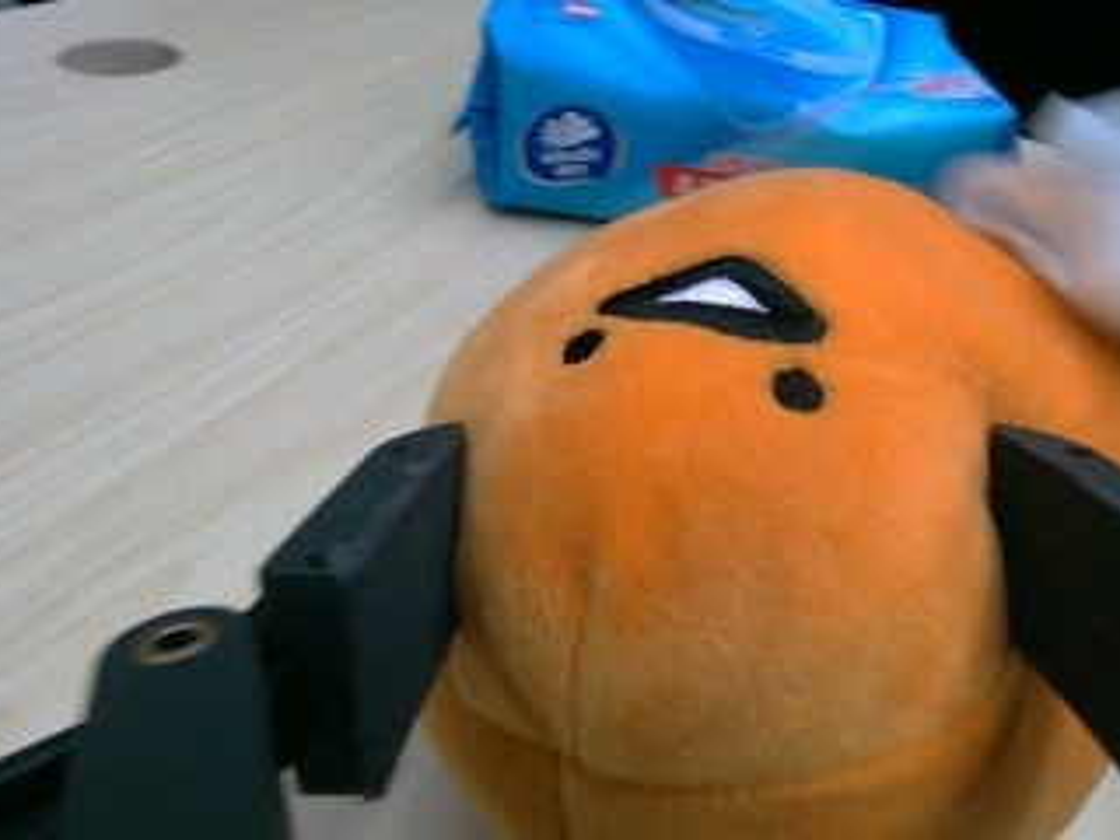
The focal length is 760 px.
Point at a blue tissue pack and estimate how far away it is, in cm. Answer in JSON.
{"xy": [645, 96], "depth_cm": 25.5}
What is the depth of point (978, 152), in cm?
27.0
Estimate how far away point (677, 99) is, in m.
0.256
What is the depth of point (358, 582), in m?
0.063
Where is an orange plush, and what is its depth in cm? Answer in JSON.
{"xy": [736, 673], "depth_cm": 7.1}
